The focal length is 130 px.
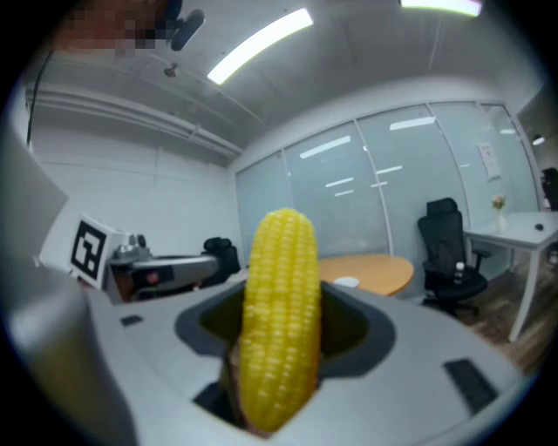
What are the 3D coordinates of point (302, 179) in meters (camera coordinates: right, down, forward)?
(0.296, -0.539, 1.729)

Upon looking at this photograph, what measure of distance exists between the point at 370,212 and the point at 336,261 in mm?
668

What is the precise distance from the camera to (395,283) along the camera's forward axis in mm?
527

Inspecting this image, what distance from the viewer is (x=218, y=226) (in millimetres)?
2125

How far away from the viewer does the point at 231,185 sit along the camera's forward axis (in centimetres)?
247.7

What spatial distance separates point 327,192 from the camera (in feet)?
5.116

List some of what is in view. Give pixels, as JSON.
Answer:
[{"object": "corn cob", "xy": [280, 318]}, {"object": "plate", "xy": [346, 283]}]

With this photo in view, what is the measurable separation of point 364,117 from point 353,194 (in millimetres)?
1060

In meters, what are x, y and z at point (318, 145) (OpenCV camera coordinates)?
(0.507, -0.996, 1.605)

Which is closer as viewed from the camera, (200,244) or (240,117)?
(200,244)

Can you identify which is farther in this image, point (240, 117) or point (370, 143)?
point (240, 117)

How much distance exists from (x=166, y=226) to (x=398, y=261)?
8.478 feet

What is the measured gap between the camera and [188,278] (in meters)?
0.123

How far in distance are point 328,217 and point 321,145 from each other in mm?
977

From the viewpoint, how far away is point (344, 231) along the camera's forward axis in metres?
1.449

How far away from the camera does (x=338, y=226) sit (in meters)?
1.488

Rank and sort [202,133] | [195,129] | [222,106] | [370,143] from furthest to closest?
[222,106] → [202,133] → [195,129] → [370,143]

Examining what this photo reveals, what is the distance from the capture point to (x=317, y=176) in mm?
1623
